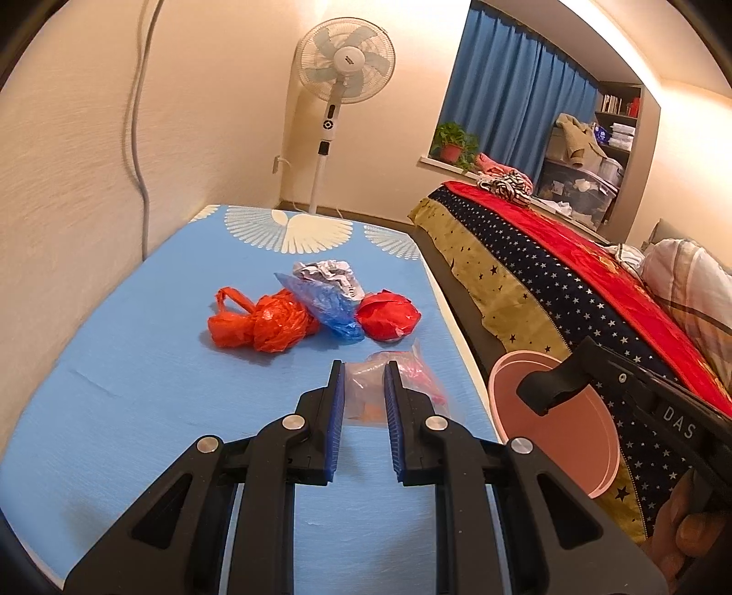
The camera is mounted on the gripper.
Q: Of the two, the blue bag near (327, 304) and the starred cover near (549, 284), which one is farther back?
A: The starred cover.
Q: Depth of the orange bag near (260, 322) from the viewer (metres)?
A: Approx. 0.236 m.
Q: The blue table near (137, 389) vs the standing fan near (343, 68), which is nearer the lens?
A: The blue table.
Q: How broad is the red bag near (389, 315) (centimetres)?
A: Approx. 7.4 cm.
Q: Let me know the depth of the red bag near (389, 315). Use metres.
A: Approx. 0.332 m.
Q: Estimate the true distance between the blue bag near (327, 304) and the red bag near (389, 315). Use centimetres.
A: Approx. 8.8 cm.
